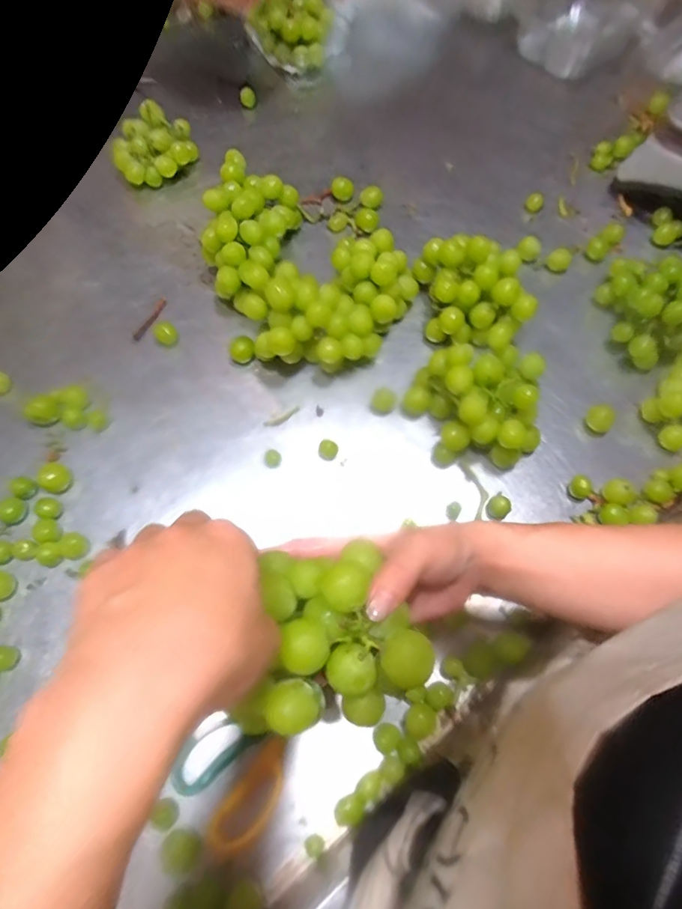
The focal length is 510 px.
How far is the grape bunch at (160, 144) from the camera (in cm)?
65.1
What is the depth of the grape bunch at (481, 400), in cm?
50.8
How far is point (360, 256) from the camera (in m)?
0.53
